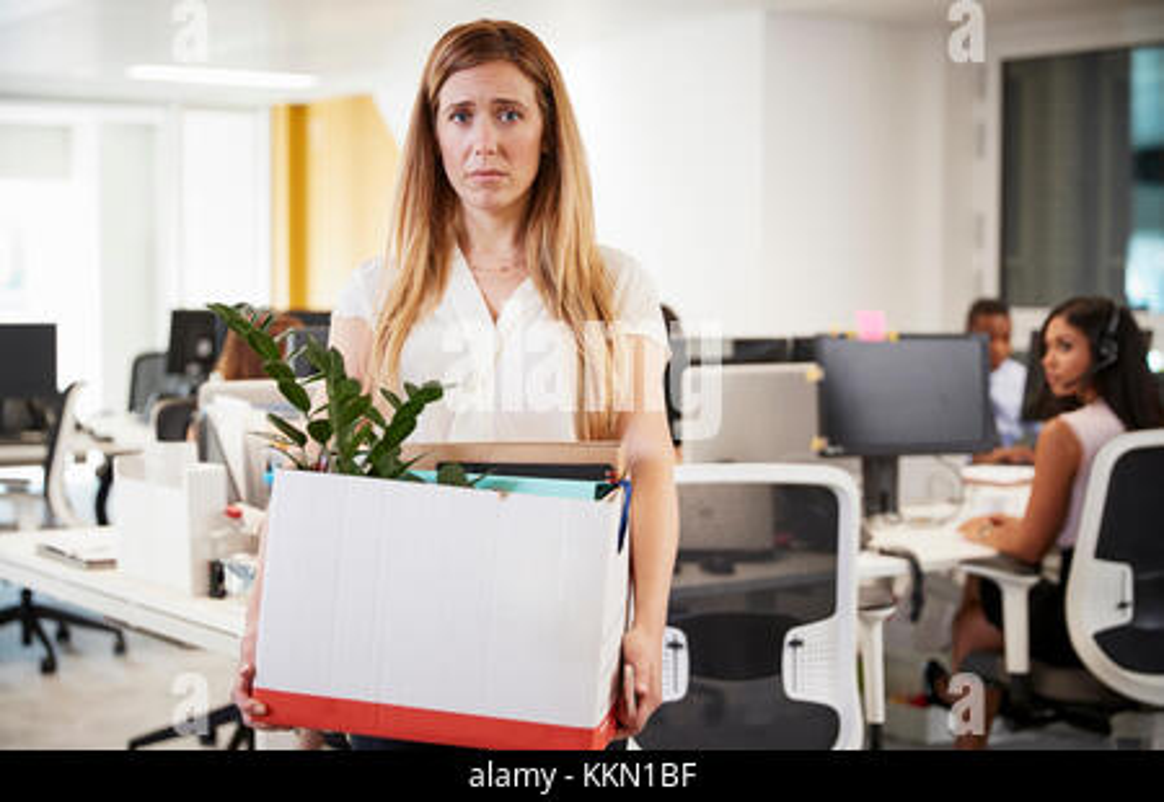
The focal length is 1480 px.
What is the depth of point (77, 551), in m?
3.083
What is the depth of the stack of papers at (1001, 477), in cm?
430.5
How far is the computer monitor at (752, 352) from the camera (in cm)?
421.1
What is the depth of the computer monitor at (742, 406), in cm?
375.4
